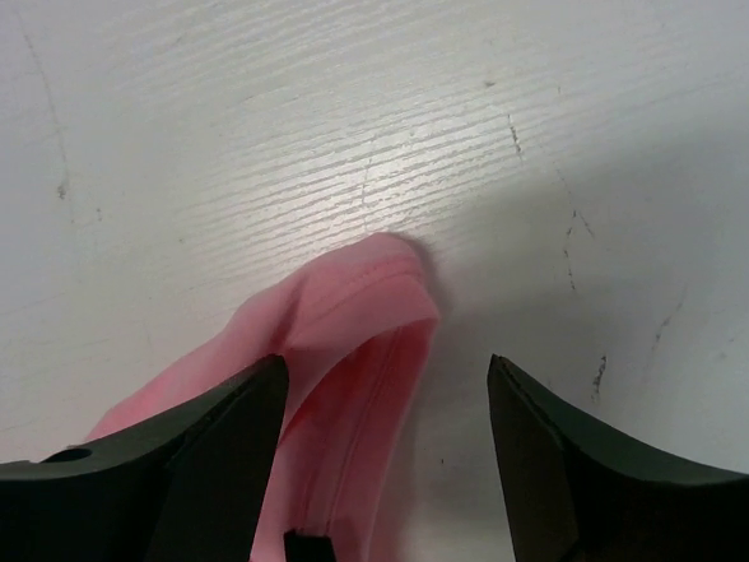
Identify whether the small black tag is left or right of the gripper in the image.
left
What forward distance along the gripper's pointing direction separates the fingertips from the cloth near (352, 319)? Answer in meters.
about 0.007 meters
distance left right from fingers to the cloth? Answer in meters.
left by 0.010 meters
